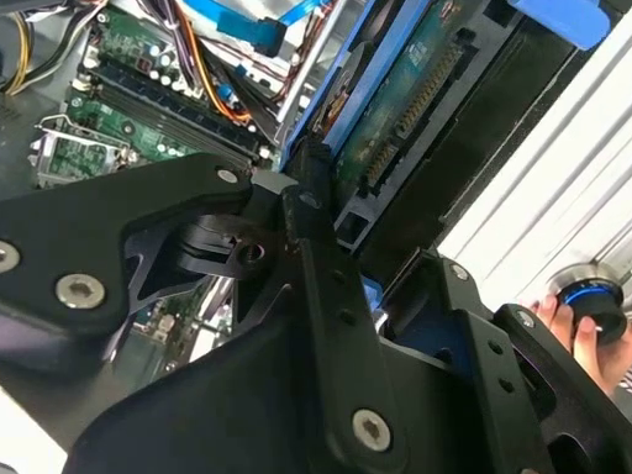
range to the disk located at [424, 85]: 0.109 m
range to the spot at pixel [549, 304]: 0.461 m
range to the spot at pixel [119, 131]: 0.395 m
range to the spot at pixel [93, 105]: 0.384 m
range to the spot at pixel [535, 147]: 0.406 m
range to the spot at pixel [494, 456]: 0.070 m
